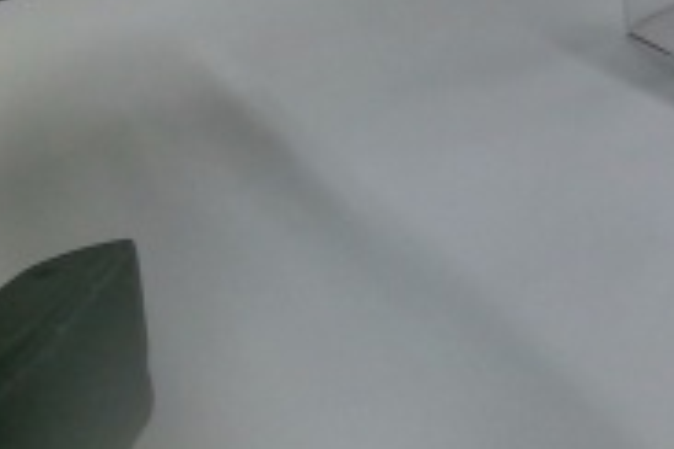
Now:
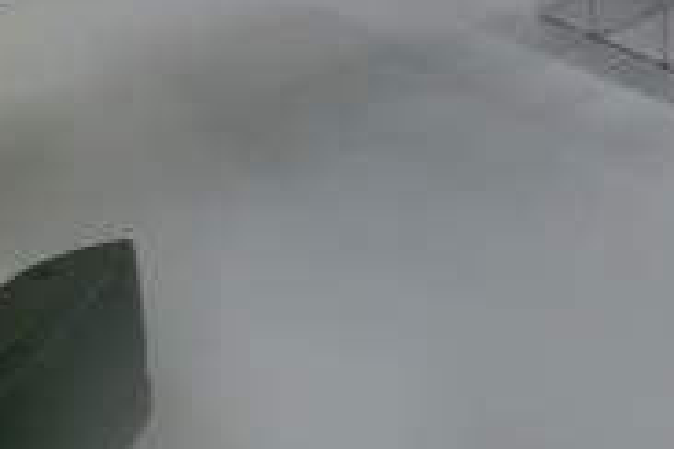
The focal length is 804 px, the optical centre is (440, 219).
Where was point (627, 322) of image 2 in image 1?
out of view
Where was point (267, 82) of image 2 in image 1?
[312, 105]
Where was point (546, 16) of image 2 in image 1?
[636, 34]
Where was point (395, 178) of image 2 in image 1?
[448, 243]
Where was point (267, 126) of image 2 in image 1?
[307, 163]
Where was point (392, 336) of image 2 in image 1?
out of view
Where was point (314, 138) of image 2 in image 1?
[359, 181]
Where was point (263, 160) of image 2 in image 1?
[300, 207]
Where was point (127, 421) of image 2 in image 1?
on the gripper
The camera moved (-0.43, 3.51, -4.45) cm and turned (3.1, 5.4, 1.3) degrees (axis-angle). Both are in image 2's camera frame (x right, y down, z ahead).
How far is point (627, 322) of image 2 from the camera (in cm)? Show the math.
In image 1: out of view, so can't triangulate
Depth by eye ≈ 21.0 cm
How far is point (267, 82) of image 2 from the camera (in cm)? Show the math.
In image 1: (312, 105)
Lens distortion: small
Corrected for the turn = (312, 105) rotated by (-3.1, -5.4, -1.3) degrees = (232, 151)
Shift in y = 151 − 82 = 69 px
Pixels from centre = 151 − 219 = -68 px
Depth = (focal length × move down − pixels from centre × move ahead) ÷ shift = (804 × 3.51 − (-68) × (-4.45)) ÷ 69 = (2822.04 − 302.6) ÷ 69 = 2519.44 ÷ 69 = 36.5 cm
